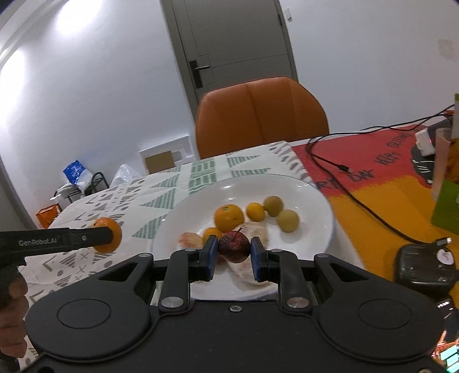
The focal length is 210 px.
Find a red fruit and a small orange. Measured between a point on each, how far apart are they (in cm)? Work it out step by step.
Red fruit: at (233, 245), depth ≈ 12.5 cm
Small orange: at (228, 217), depth ≈ 25.1 cm
Difference across the image ≈ 0.7 cm
Depth difference = 25.1 − 12.5 = 12.6 cm
Distance = √(difference across the image² + depth difference²) = √(0.7² + 12.6²) = 12.6 cm
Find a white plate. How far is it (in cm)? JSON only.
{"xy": [193, 214], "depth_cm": 29.1}
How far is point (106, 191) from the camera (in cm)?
52.6
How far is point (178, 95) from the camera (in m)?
1.51
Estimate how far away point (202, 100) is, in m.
0.71
